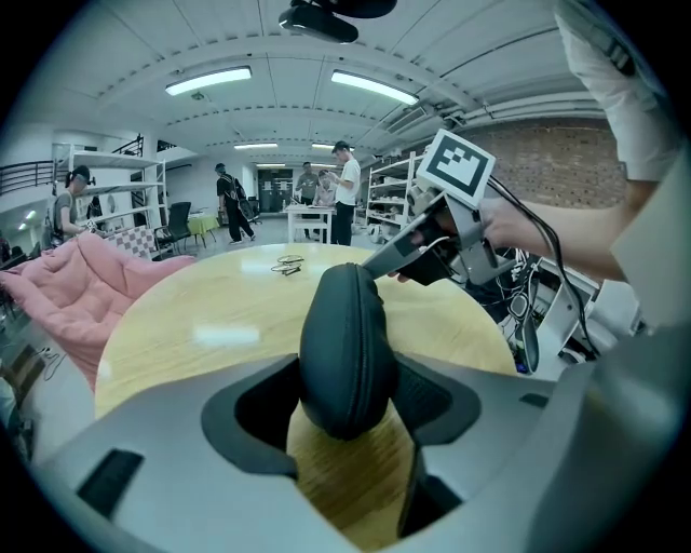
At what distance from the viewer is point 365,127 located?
10.674 feet

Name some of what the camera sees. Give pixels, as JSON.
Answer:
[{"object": "case", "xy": [343, 347]}, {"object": "pink blanket", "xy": [77, 282]}]

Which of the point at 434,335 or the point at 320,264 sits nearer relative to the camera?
the point at 434,335

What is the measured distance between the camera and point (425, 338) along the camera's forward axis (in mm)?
183

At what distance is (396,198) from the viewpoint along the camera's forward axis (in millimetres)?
3386

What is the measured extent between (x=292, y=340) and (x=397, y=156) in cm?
422.7

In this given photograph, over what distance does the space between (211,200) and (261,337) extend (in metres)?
6.998

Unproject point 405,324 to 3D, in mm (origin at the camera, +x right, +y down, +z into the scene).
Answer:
(82, 66, 207)

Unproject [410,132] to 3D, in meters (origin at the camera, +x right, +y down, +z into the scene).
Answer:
(1.405, -3.034, 2.650)

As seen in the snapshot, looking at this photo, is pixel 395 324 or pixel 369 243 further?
pixel 369 243

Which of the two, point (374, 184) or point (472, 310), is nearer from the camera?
point (472, 310)

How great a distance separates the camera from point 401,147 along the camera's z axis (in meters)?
3.659

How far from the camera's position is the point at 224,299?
21.6 cm

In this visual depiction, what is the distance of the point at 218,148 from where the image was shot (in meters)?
3.701

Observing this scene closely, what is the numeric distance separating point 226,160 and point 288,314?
7.196 m

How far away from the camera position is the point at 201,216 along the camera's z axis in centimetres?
265.3

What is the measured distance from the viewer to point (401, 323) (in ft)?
0.685

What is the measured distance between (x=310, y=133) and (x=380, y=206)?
2.987m
